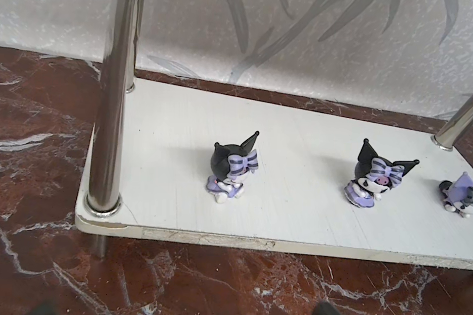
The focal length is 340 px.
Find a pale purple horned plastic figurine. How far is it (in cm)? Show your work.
Location: (232, 159)
Opposite edges: (210, 161), (256, 170)
Size in pixels = √((256 − 210)² + (170 − 161)²) = 47 px
True size ≈ 4.1 cm
Distance from the camera = focal length × true size / size in pixels = 340 × 4.1 / 47 = 29.7 cm
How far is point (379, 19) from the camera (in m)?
0.59
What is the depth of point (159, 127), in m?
0.36
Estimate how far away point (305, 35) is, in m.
0.60
